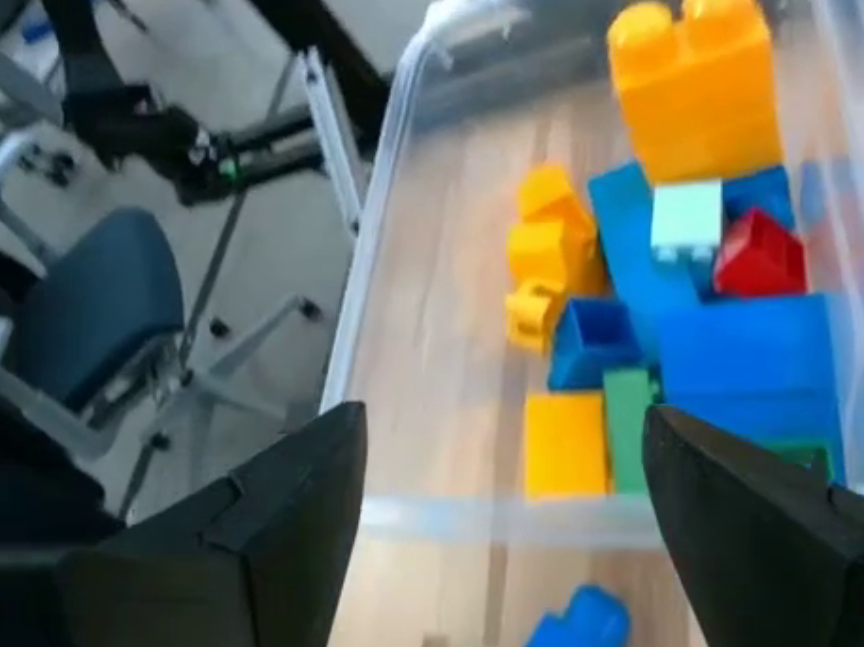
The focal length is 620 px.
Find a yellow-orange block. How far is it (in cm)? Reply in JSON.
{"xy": [695, 82], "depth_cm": 26.5}
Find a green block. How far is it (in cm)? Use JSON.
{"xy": [631, 389], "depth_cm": 26.2}
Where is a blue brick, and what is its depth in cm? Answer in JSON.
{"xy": [593, 332], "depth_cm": 29.4}
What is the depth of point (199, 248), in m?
2.29
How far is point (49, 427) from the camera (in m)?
1.12
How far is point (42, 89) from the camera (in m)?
2.71
